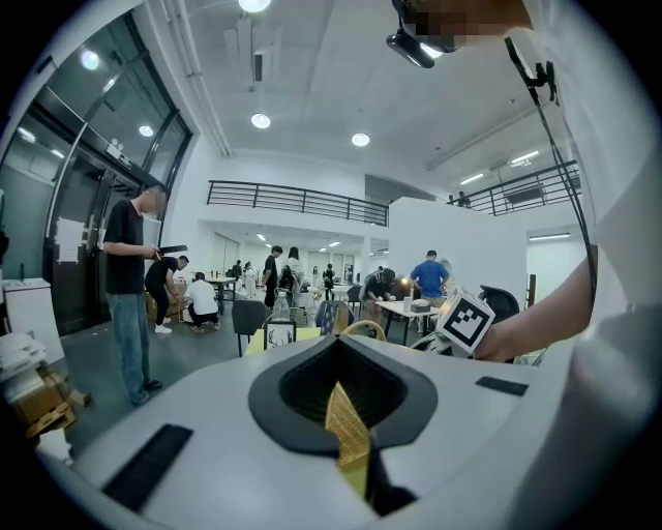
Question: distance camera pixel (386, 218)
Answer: Roughly 5.62 metres

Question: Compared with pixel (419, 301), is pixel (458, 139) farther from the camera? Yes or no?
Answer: Yes

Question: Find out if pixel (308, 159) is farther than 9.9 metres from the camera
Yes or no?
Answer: No

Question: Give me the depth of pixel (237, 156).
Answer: Roughly 4.00 metres

